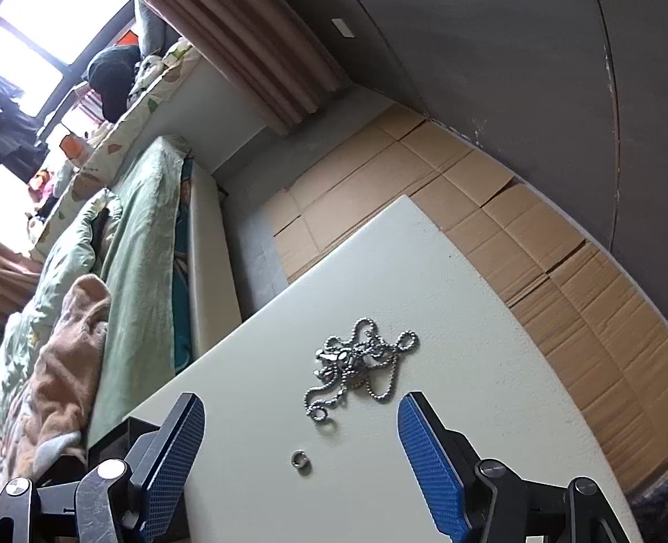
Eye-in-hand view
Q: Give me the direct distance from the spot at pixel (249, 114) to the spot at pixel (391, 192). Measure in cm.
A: 95.2
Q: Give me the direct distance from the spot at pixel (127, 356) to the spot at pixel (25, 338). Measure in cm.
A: 85.2
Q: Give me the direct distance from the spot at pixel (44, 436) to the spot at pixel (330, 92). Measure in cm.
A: 165.2
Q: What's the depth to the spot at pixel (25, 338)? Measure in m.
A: 0.866
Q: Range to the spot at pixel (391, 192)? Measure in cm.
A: 99.6
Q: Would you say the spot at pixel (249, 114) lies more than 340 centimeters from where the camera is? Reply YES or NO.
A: NO.
